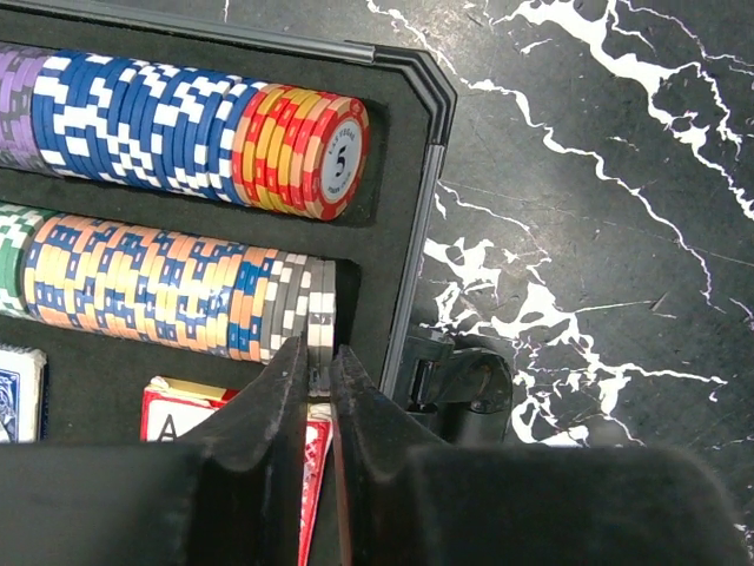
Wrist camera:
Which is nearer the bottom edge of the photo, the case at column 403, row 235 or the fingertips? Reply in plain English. The fingertips are closer to the bottom edge than the case at column 403, row 235.
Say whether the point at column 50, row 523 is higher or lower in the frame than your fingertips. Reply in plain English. The point at column 50, row 523 is lower in the frame.
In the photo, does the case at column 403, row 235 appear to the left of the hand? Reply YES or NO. NO
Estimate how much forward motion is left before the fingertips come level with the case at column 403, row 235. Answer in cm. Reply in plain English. I'd say 3.6 cm.
